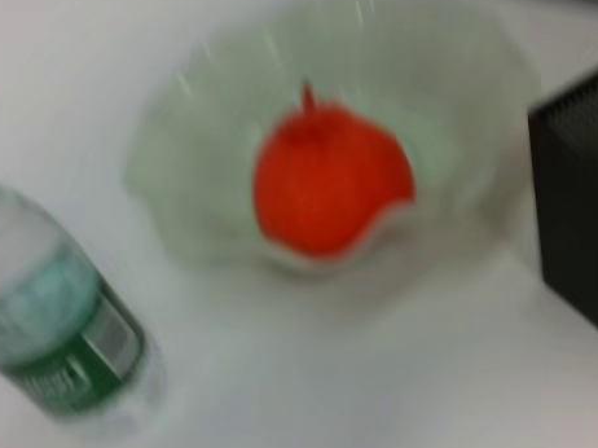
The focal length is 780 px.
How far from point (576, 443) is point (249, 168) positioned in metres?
0.253

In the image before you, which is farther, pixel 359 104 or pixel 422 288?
pixel 359 104

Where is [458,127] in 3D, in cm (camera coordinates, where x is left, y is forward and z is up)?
(-9.2, 45.2, 5.6)

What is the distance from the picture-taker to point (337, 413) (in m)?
0.357

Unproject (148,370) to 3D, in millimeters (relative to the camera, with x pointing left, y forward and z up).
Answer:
(70, 365, -68)

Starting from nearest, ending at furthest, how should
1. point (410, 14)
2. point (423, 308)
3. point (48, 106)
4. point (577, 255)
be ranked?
point (577, 255), point (423, 308), point (410, 14), point (48, 106)

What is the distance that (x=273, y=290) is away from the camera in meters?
0.422

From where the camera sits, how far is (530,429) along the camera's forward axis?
1.071 ft

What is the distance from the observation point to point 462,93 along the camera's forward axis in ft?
1.465

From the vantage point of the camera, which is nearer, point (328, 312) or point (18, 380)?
point (18, 380)

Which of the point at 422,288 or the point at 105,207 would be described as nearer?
the point at 422,288

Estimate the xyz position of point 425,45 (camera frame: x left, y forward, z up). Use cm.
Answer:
(-7.5, 46.6, 10.5)

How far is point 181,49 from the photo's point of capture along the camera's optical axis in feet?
2.091

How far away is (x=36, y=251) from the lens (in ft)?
1.000

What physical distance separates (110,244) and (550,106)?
0.291 metres

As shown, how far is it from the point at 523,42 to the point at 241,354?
27.8 centimetres

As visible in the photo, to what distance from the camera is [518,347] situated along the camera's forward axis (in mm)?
355

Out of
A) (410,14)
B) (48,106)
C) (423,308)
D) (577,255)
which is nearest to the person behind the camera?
(577,255)

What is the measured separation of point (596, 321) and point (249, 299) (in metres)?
0.175

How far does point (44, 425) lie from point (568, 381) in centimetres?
25.5

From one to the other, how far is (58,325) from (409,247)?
18.5 cm

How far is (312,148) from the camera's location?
1.287ft

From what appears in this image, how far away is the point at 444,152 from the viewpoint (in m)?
0.453
